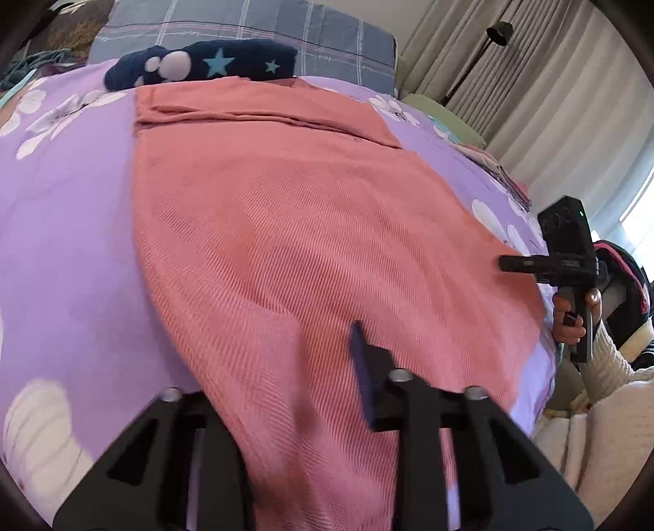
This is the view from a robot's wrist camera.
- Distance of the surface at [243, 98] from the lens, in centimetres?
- 26.3 cm
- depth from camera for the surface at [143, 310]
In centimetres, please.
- 9.0 cm
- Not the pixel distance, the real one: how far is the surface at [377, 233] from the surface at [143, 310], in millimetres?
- 155 mm
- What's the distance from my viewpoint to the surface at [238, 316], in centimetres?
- 9.7 cm
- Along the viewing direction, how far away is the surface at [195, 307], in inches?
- 3.6 in
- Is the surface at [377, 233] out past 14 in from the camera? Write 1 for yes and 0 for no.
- 0
